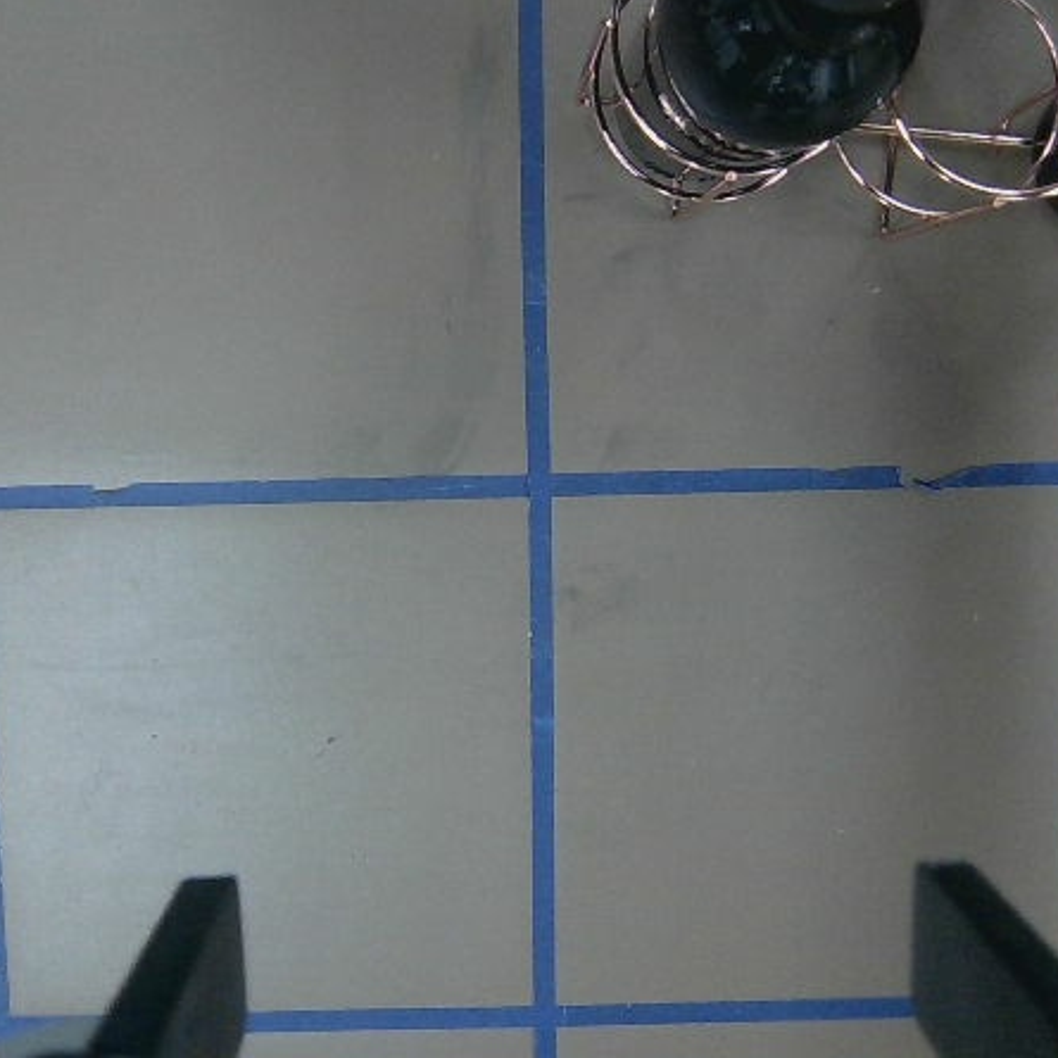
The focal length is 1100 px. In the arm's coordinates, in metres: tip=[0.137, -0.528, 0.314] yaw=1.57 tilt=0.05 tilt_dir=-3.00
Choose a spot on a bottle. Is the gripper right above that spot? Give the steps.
Bottle: pixel (785, 22)
Where the gripper would land: (524, 592)
Error right in the image ~ 0.064 m
Error up in the image ~ 0.168 m
Image right, in the arm's axes = (cos(yaw), sin(yaw)) = (cos(1.57), sin(1.57)) = (0.001, 1.000)
Image up, in the arm's axes = (-sin(yaw), cos(yaw)) = (-1.000, 0.001)
Move = error right * image right + error up * image up = 0.064 * (0.001, 1.000) + 0.168 * (-1.000, 0.001) = (-0.168, 0.064) m
New position = tip + move = (0.137, -0.528) + (-0.168, 0.064) = (-0.031, -0.464) m
Distance to move = sqrt((-0.168)**2 + 0.064**2) = 0.180 m
Lined up (within 0.02 m)? 0.180 >= 0.02, so no
